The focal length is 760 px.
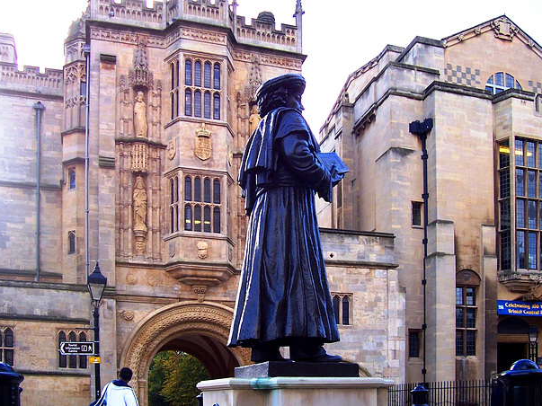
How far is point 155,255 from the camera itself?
26.7m

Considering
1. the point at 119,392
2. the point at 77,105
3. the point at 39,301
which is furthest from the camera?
the point at 77,105

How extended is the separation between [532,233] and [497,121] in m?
4.49

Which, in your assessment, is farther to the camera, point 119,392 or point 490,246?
point 490,246

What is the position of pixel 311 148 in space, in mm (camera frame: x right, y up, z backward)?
(383, 515, -7180)

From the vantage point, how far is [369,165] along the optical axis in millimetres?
30945

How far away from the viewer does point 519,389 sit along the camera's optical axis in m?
4.51

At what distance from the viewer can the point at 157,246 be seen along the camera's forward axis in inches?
1055

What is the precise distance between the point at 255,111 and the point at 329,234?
5.91 meters

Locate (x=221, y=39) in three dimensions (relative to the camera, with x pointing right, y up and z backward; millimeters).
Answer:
(-1828, 6033, -28059)

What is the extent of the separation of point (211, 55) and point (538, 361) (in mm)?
17071

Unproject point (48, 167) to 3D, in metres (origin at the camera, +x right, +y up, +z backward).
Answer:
(-9.52, 1.52, -32.51)

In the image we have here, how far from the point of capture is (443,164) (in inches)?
1103

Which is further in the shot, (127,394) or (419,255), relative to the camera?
(419,255)

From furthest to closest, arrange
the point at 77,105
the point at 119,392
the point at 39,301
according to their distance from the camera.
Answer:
the point at 77,105 → the point at 39,301 → the point at 119,392

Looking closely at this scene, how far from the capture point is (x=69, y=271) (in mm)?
29330

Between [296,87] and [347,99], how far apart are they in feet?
91.2

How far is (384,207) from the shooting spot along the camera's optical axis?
28680 mm

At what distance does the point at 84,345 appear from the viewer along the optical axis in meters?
16.2

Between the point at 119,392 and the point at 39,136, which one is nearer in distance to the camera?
the point at 119,392

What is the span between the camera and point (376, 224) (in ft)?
97.2

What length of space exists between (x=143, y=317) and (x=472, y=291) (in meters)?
11.9

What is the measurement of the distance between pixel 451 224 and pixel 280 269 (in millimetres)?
21727
